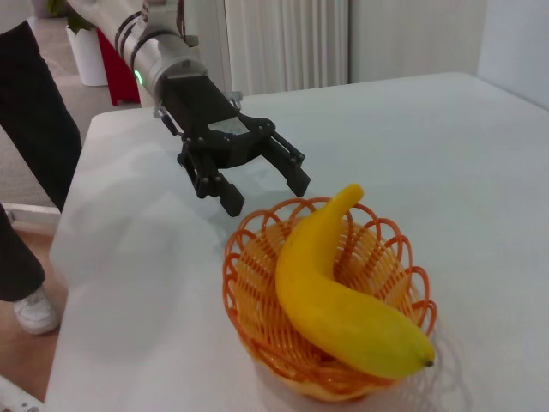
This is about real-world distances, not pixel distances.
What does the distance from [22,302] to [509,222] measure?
1.41m

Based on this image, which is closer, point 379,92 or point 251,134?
point 251,134

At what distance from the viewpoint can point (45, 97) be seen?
127.7 cm

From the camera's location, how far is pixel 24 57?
1.19 meters

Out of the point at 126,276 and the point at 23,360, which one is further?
the point at 23,360

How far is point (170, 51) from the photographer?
1.541ft

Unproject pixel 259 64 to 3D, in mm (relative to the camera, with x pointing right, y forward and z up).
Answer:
(-66, 1657, 453)

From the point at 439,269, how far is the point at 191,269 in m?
0.19

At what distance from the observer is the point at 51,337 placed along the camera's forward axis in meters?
1.50

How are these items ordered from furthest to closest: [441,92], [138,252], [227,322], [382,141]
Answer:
[441,92] → [382,141] → [138,252] → [227,322]

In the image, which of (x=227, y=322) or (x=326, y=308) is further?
(x=227, y=322)

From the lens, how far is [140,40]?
1.560 ft

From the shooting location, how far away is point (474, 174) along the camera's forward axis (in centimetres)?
53.6

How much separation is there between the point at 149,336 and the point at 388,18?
1.15 metres

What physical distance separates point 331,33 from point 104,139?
1051 millimetres

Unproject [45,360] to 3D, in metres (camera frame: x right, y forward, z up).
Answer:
(-0.636, 1.419, -0.414)

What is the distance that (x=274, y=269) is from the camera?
374mm

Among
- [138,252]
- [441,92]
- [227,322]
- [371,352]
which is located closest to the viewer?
[371,352]

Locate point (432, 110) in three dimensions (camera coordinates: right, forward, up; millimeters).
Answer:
(210, 720, 134)

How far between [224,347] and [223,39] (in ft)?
5.17

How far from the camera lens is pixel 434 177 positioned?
0.54 meters

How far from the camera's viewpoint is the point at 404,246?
1.379 ft

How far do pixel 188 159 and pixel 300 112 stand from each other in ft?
1.14
